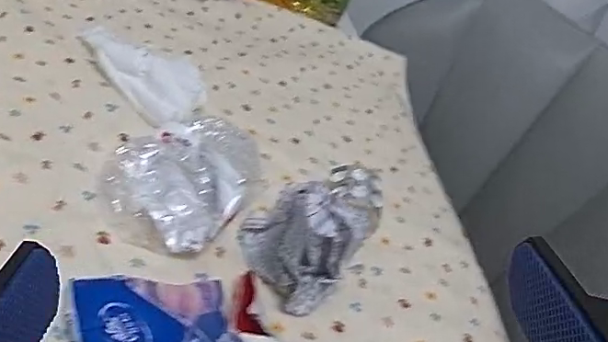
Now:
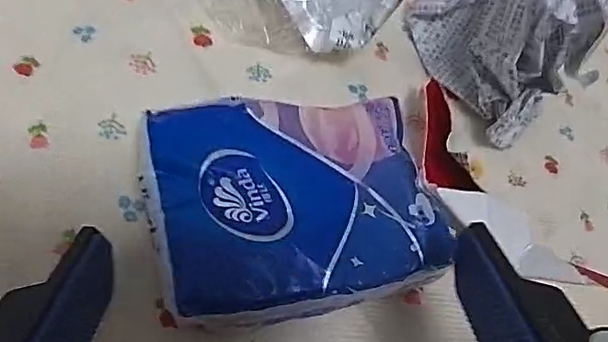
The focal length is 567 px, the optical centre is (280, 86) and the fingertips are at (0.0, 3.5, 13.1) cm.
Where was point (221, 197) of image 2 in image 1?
[111, 327]
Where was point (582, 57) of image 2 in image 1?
[347, 257]
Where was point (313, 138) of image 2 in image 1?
[164, 300]
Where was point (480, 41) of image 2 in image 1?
[285, 247]
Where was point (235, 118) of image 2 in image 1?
[120, 287]
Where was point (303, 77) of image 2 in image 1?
[165, 266]
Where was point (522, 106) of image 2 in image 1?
[309, 288]
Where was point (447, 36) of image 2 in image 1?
[266, 242]
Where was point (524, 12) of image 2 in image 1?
[304, 229]
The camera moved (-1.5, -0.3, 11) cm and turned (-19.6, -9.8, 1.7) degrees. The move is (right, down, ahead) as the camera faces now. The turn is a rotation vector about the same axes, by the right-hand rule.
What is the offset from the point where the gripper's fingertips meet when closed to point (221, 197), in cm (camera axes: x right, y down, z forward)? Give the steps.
Match in image 1: (111, 327)
Lens distortion: too large to triangulate
Estimated depth ~ 12.5 cm
Right of the camera = (x - centre x) * depth / focal length = (221 - 280) * 12.5 / 567 = -1.3 cm
Down from the camera = (y - centre y) * depth / focal length = (197 - 86) * 12.5 / 567 = 2.4 cm
From the fingertips = (right, down, depth) - fingertips = (-1.3, 2.4, 12.5) - (0.0, 3.5, 13.1) = (-1.3, -1.1, -0.6) cm
Between the fingers? maybe
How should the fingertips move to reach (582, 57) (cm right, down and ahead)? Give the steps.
Match in image 1: (347, 257)
Lens distortion: too large to triangulate
Estimated depth ~ 15.5 cm
Right of the camera ~ 9.2 cm
Down from the camera ~ -0.9 cm
From the fingertips = (right, down, depth) - fingertips = (9.2, -0.9, 15.5) - (0.0, 3.5, 13.1) = (9.2, -4.4, 2.4) cm
Between the fingers? no
